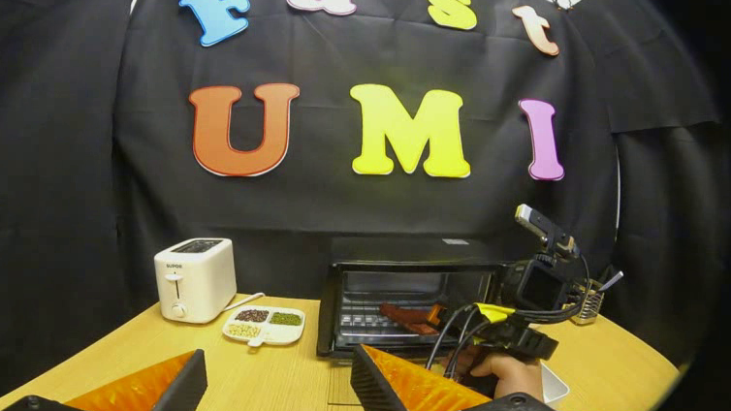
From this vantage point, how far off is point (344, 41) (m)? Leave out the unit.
0.783

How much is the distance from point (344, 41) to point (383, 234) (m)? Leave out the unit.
0.623

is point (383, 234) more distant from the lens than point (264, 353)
yep

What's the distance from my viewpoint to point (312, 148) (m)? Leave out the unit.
0.775

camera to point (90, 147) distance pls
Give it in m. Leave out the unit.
0.539

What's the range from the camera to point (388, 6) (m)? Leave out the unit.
0.797

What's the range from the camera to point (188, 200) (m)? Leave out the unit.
0.715

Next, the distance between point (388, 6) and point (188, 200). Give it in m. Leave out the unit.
0.907

